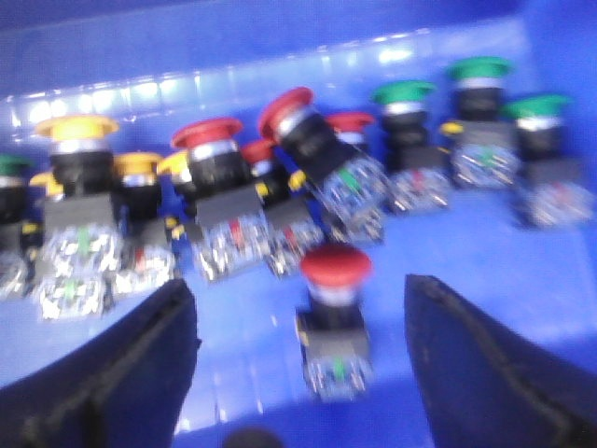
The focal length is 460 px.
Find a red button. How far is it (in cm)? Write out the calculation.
Pixel: (334, 265)
Edge pixels: (300, 265), (371, 265)
Apparent size = 371 − 300 = 71 px
Real size ≈ 3.7 cm
Distance from the camera = focal length × real size ÷ apparent size = 460 × 3.7 ÷ 71 = 24.0 cm
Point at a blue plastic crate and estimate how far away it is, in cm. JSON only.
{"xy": [160, 65], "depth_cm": 29.3}
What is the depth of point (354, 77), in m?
0.30
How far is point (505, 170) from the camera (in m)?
0.27
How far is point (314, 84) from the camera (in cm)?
30.0
